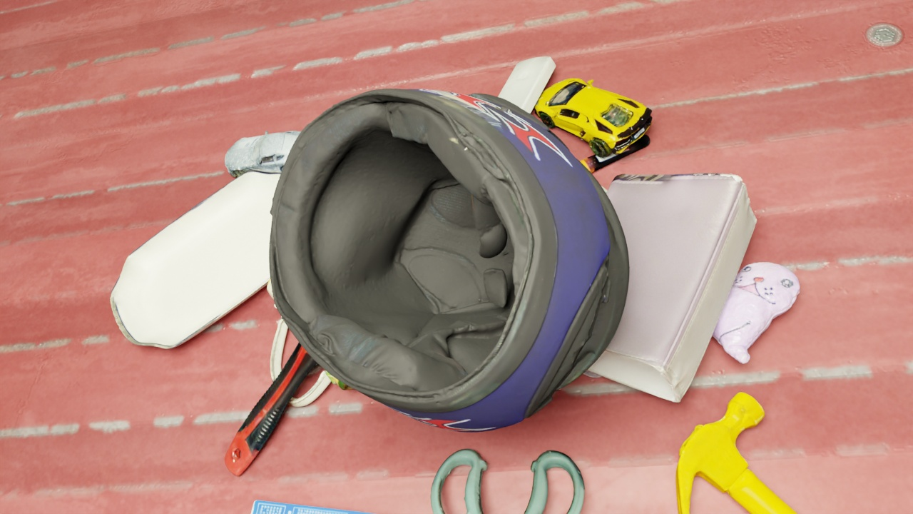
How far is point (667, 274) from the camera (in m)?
0.57
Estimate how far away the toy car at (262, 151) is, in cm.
84.6
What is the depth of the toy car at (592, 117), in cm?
75.5
